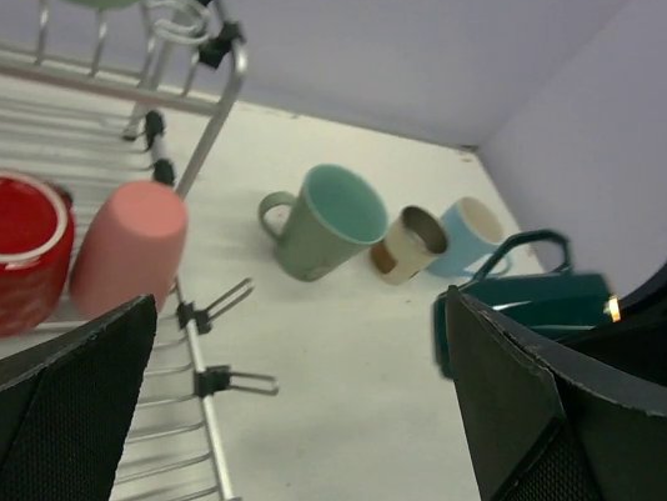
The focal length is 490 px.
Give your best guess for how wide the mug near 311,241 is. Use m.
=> 0.13 meters wide.
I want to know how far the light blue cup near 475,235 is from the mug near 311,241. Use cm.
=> About 24 centimeters.
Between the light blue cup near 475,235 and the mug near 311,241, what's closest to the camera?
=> The closer one is the mug.
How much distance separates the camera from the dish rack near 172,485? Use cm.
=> Somewhere near 38 centimeters.
